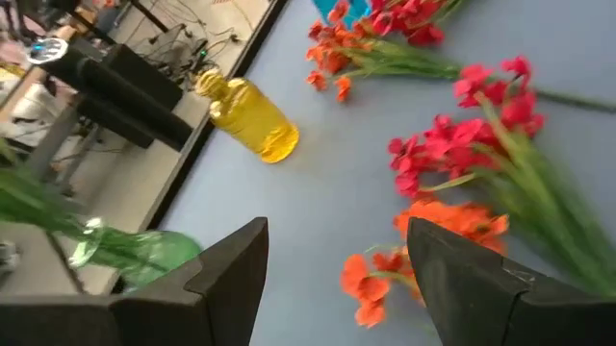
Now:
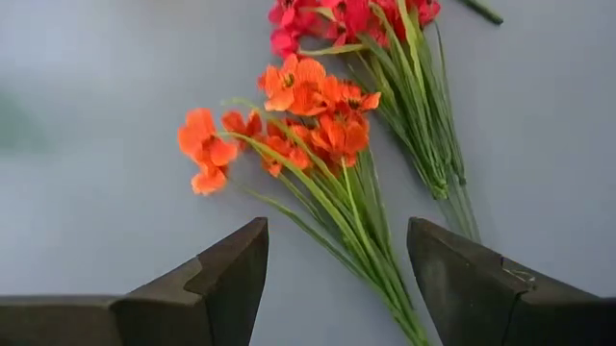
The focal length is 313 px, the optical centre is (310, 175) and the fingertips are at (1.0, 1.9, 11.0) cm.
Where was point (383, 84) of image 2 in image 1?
[507, 202]
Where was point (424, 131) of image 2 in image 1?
[569, 241]
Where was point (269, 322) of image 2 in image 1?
out of view
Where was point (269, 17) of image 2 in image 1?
[389, 167]
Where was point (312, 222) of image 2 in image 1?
out of view
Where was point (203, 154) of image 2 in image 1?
[362, 292]
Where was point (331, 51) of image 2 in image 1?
[449, 184]
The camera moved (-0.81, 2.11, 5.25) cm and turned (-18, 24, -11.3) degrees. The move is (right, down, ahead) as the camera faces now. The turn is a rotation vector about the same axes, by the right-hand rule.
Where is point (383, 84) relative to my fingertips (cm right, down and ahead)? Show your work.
Same point in image 1: (507, 202)
Lens distortion: small
Corrected for the turn = (507, 202) rotated by (18, -24, 11.3) degrees = (357, 126)
Parallax in y = 126 − 84 = 42 px
Pixels from centre = 126 − 175 = -49 px
Depth = (focal length × move down − pixels from centre × move ahead) ÷ parallax = (313 × 2.11 − (-49) × 5.25) ÷ 42 = (660.43 − (-257.25)) ÷ 42 = 917.68 ÷ 42 = 21.8 cm
Right of the camera = (x − centre x) × depth ÷ focal length = (383 − 310) × 21.8 ÷ 313 = 5.1 cm
Down from the camera = (y − centre y) × depth ÷ focal length = (84 − 175) × 21.8 ÷ 313 = -6.3 cm
From the fingertips = (right, down, depth) − fingertips = (5.1, -6.3, 21.8) − (1.0, 1.9, 11.0) = (4.1, -8.2, 10.8) cm
Between the fingers? no
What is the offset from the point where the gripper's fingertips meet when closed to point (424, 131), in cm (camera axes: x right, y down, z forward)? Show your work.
Same point in image 1: (569, 241)
Lens distortion: small
Corrected for the turn = (569, 241) rotated by (18, -24, 11.3) degrees = (389, 165)
Parallax in x = 389 − 424 = -35 px
Pixels from centre = 389 − 310 = 79 px
Depth = (focal length × move right − pixels from centre × move ahead) ÷ parallax = (313 × (-0.81) − 79 × 5.25) ÷ (-35) = (-253.53 − 414.75) ÷ (-35) = -668.28 ÷ (-35) = 19.1 cm
Right of the camera = (x − centre x) × depth ÷ focal length = (424 − 310) × 19.1 ÷ 313 = 7.0 cm
Down from the camera = (y − centre y) × depth ÷ focal length = (131 − 175) × 19.1 ÷ 313 = -2.7 cm
From the fingertips = (right, down, depth) − fingertips = (7.0, -2.7, 19.1) − (1.0, 1.9, 11.0) = (6.0, -4.6, 8.1) cm
Between the fingers? no
